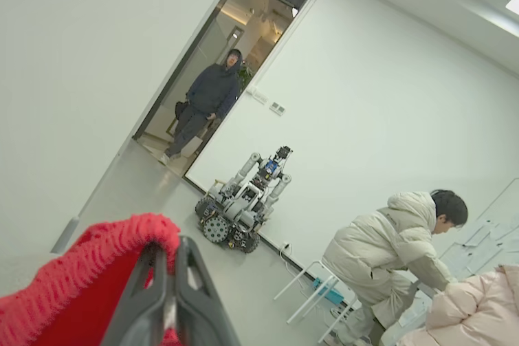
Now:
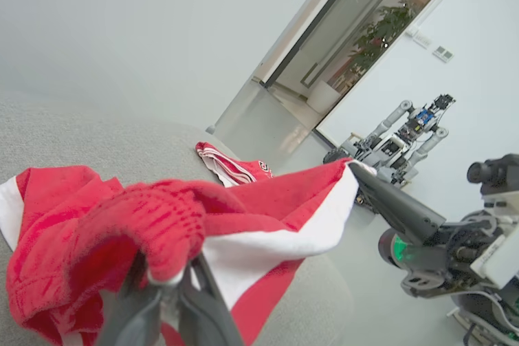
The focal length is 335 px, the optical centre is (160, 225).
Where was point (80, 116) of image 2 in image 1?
out of view
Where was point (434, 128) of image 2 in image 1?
[280, 175]
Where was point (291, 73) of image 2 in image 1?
[157, 125]
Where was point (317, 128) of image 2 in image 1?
[186, 175]
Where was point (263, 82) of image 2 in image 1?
[133, 136]
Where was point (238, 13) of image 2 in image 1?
[88, 115]
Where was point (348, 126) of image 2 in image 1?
[211, 173]
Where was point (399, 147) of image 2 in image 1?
[255, 193]
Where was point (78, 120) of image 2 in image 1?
out of view
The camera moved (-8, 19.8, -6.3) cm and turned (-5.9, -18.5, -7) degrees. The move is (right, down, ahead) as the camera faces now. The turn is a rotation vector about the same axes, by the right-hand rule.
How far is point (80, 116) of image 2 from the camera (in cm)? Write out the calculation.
Match in image 1: out of view, so can't triangulate
Estimated depth ≈ 47.2 cm
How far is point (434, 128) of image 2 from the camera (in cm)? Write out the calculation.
Match in image 1: (280, 175)
Lens distortion: too large to triangulate
Estimated depth ≈ 281.6 cm
